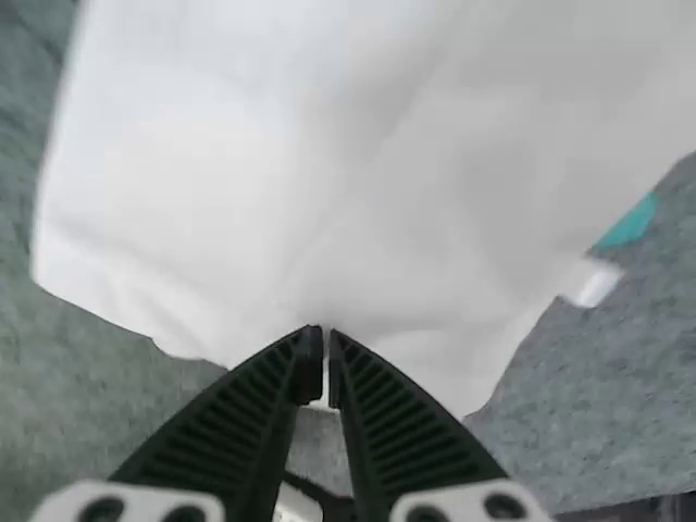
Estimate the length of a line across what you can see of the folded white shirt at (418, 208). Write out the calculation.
True span ≈ 25.0 cm
Endpoints: (35, 208), (626, 208)
Span in pixels = 626 - 35 = 591 px
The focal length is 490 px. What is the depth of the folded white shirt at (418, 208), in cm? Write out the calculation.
Distance = focal length × true span / span in pixels = 490 × 25.0 / 591 = 20.7 cm
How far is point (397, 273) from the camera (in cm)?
20.5
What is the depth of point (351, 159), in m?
0.195
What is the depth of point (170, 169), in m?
0.205
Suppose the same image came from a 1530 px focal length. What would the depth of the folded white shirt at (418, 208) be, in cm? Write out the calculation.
Distance = focal length × true span / span in pixels = 1530 × 25.0 / 591 = 64.7 cm
